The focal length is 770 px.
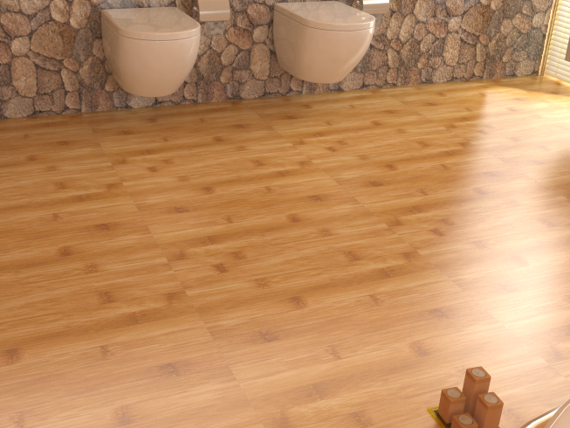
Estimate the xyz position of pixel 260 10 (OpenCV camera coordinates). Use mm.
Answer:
(-123, -1026, 3864)

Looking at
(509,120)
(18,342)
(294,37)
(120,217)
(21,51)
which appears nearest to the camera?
(18,342)

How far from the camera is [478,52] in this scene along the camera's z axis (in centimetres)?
454

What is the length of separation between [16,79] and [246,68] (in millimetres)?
1152

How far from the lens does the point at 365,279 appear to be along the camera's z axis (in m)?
2.51

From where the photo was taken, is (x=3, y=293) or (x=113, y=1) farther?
(x=113, y=1)

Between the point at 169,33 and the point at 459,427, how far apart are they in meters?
2.03

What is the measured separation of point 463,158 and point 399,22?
1.09 metres

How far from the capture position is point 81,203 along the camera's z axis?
9.36ft

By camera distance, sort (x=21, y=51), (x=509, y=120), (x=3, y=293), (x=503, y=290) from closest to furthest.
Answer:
(x=3, y=293), (x=503, y=290), (x=21, y=51), (x=509, y=120)

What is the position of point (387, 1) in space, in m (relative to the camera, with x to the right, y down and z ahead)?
(0.53, -1.10, 3.97)

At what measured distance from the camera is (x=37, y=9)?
11.2 feet

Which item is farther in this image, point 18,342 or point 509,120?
point 509,120

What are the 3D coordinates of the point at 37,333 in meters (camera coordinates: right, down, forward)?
(-0.69, 0.33, 2.13)

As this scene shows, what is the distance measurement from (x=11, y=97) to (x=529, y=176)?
236 centimetres

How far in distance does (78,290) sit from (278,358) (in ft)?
2.19

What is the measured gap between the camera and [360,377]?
206 cm

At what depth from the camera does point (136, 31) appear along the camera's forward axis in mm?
3189

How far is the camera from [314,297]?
2.39 metres

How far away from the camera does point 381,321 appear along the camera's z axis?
230cm

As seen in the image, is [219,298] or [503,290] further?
[503,290]

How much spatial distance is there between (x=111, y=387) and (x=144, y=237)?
31.2 inches

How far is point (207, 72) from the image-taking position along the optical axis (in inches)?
153
